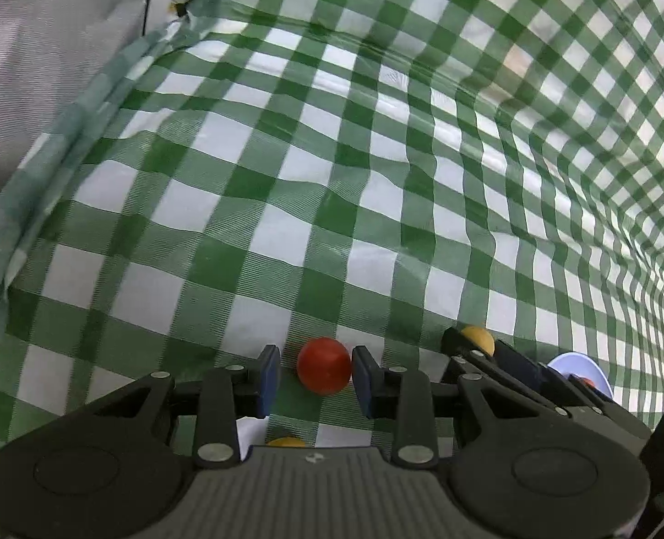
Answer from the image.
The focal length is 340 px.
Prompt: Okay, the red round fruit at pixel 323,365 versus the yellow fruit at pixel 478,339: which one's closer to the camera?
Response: the red round fruit

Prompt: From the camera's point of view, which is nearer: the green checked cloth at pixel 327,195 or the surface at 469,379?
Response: the surface at 469,379

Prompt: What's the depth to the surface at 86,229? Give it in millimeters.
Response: 154 millimeters

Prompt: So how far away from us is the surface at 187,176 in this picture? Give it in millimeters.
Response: 189 millimeters

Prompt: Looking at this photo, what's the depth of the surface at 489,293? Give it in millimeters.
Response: 250 millimeters

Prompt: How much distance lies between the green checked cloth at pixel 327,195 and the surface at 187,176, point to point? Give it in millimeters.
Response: 92 millimeters

